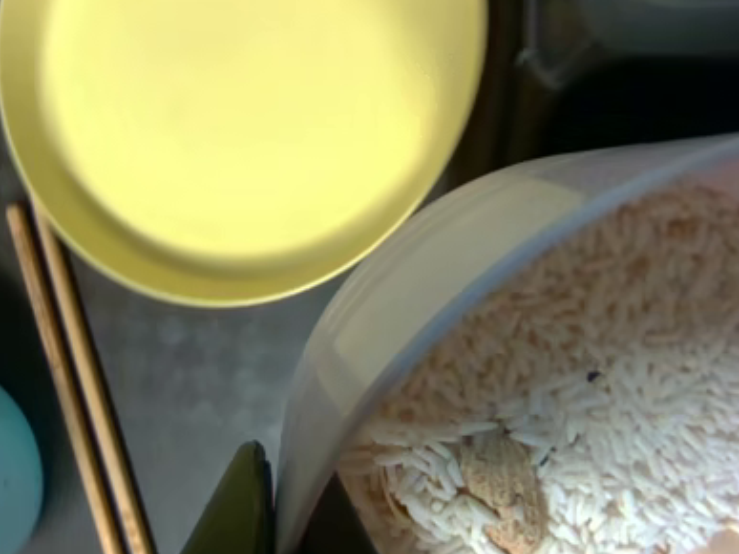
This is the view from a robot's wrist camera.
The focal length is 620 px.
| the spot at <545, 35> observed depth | 8.2 inches |
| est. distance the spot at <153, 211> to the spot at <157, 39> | 2.7 inches |
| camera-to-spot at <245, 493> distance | 2.9 inches |
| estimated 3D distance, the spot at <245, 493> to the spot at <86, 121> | 8.5 inches |
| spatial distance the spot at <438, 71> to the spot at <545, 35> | 1.4 inches |
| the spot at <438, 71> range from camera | 8.3 inches |
